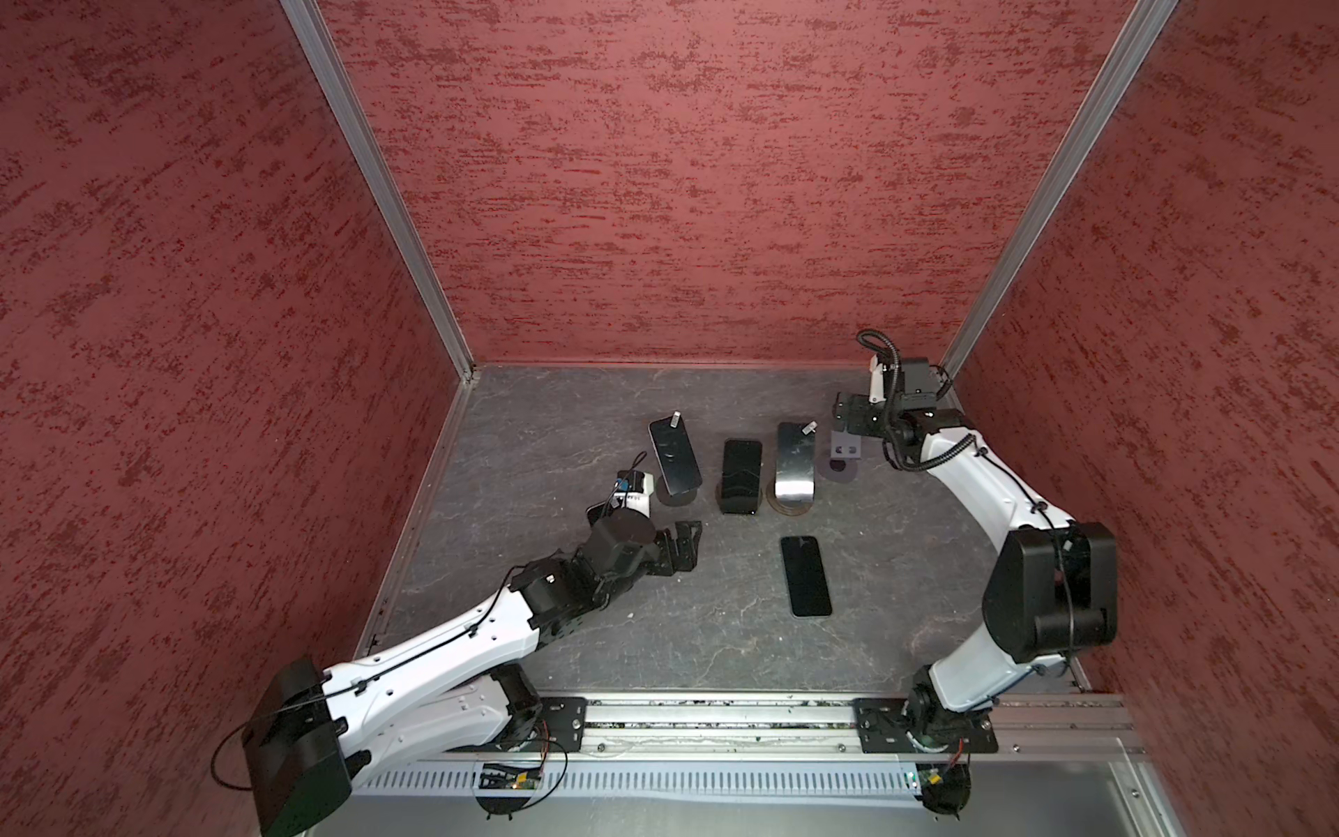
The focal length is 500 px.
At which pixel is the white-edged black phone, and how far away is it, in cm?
(810, 596), 87.3 cm
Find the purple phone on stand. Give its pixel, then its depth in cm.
(674, 448), 96.2 cm
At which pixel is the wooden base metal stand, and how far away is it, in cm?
(792, 505), 98.6 cm
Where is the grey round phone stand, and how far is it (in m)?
(664, 494), 0.953 m
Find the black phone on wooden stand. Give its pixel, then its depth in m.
(741, 468), 0.944 m
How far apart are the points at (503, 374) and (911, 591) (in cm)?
99.3
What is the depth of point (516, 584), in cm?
54.9
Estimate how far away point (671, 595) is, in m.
0.88
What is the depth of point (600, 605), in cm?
57.5
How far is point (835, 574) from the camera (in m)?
0.91
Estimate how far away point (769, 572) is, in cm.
91.1
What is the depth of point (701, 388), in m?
1.20
